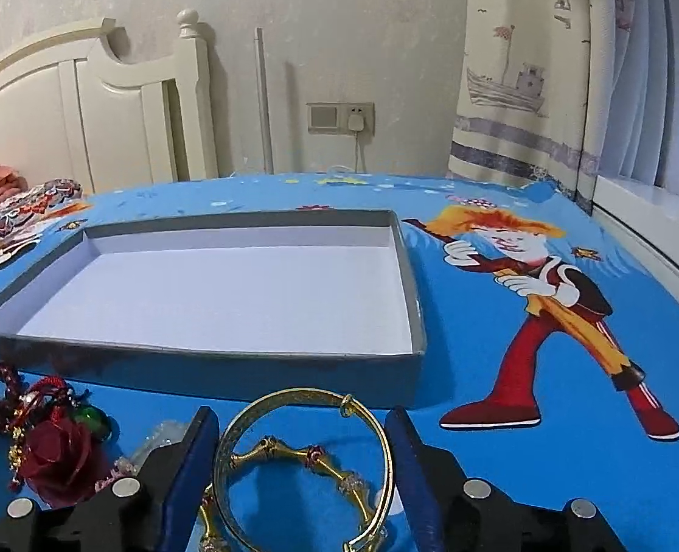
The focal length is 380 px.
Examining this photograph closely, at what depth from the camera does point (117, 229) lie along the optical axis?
0.994 feet

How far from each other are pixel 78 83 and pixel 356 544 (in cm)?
130.5

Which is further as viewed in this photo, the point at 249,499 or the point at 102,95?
the point at 102,95

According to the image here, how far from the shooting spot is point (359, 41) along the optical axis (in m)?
0.833

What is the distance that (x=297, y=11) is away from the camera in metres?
0.800

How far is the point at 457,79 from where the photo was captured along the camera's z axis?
856mm

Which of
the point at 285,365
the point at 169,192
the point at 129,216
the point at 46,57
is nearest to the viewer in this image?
the point at 285,365

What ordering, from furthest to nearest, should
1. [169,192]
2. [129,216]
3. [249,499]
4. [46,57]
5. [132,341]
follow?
1. [46,57]
2. [169,192]
3. [129,216]
4. [132,341]
5. [249,499]

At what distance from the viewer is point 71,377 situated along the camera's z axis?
0.164m

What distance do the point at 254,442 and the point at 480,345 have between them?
132 mm

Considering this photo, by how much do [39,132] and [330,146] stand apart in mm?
1004

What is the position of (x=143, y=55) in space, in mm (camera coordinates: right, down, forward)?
(-543, -676, 857)

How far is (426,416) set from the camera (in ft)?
0.509

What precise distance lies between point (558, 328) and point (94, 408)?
0.890ft

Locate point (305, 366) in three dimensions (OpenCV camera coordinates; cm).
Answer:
(-1.3, 3.6, 14.7)

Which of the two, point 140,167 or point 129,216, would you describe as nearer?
point 129,216

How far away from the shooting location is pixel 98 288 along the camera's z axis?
256mm

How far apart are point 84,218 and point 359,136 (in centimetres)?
72.1

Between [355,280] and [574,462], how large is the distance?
0.176 metres

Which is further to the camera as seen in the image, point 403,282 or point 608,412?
point 403,282

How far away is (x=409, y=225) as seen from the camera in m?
0.363

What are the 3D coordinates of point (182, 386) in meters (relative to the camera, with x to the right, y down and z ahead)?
(-0.073, 0.051, 0.159)

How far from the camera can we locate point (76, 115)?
89.7 cm
